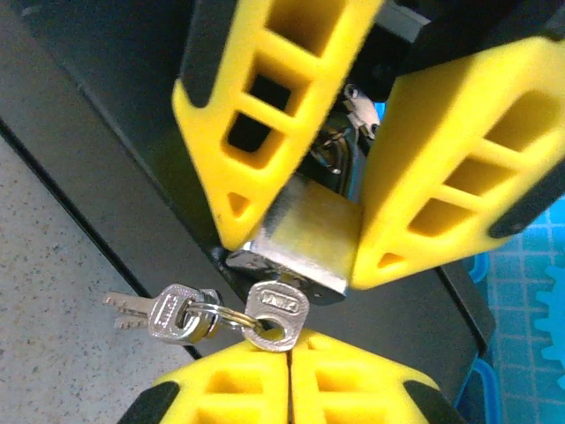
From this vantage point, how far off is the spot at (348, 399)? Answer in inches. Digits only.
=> 2.3
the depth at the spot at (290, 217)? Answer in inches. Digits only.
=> 3.1
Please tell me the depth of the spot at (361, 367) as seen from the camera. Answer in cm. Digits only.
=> 6.9
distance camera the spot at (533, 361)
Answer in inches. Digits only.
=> 17.7
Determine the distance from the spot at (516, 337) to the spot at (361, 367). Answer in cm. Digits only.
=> 51.2
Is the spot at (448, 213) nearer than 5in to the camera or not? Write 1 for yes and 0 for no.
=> 1
